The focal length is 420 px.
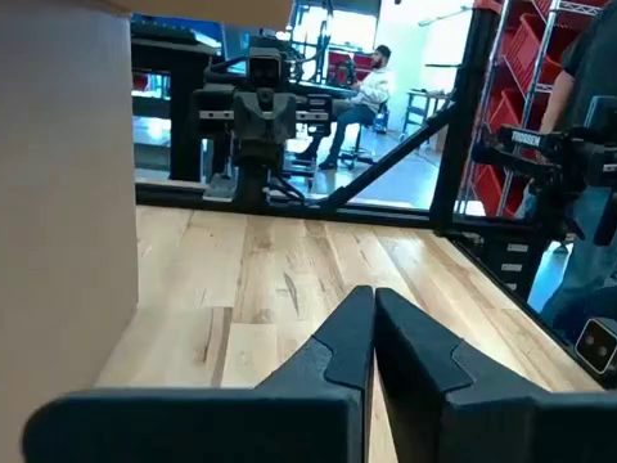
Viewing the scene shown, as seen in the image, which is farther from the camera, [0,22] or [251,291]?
[251,291]

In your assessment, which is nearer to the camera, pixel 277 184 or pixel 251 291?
pixel 251 291

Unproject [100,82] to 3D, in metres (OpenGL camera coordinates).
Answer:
(-0.130, 0.093, -0.271)

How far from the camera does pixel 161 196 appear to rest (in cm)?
70.2

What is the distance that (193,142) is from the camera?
3.219 ft

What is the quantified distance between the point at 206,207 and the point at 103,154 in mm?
424

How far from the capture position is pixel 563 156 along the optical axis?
750 millimetres

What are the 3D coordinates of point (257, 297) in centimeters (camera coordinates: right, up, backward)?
(-5.4, -7.2, -45.4)

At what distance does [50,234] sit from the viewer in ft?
0.725

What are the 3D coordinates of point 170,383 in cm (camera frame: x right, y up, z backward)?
(-10.3, -11.4, -31.8)

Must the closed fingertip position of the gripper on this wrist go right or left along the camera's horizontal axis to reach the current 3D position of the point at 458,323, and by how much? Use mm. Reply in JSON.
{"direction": "right", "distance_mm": 149}

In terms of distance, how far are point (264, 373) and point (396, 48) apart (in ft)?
12.683

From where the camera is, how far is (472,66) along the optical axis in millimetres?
669

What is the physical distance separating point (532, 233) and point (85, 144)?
0.788m

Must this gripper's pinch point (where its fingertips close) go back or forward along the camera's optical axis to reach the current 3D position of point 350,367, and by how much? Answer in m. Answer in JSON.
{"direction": "back", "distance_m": 0.044}

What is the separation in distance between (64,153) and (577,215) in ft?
2.914

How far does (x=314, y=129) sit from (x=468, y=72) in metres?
0.293

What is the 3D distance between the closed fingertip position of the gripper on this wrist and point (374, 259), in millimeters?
497

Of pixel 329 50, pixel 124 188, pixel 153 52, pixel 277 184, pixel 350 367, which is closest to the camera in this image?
pixel 350 367

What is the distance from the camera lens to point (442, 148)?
717 millimetres

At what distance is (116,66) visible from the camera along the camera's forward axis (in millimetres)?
293

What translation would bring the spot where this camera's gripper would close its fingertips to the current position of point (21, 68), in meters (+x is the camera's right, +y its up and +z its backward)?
(-0.138, 0.088, -0.074)

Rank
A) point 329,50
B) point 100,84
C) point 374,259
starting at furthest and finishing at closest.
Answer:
point 329,50
point 374,259
point 100,84

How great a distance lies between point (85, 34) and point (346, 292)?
353 millimetres

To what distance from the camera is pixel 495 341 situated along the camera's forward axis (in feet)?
1.400

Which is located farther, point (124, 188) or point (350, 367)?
point (124, 188)

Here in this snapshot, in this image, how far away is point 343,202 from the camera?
2.485ft
